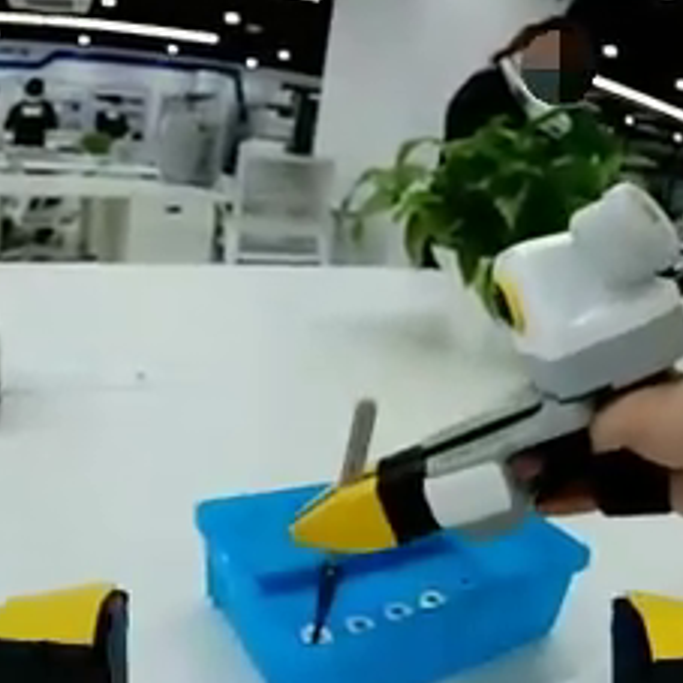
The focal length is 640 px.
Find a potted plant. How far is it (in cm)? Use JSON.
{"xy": [506, 185], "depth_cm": 70.8}
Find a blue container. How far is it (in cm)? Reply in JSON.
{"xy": [500, 606], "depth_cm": 25.6}
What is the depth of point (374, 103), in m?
3.393
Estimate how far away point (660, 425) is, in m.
0.215
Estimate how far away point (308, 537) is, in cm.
25.1
